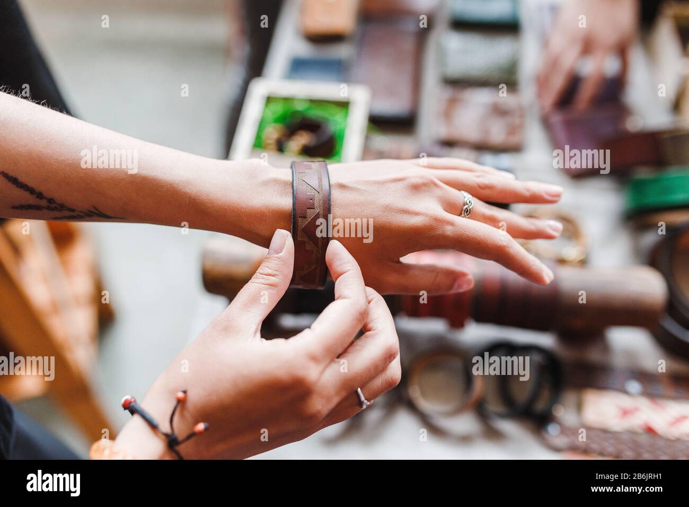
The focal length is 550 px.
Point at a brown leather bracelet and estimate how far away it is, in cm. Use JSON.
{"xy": [310, 223], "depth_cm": 27.9}
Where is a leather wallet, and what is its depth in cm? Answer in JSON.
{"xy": [390, 66], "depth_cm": 50.4}
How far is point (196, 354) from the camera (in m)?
0.236
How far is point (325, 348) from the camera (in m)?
0.229
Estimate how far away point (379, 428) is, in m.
0.364
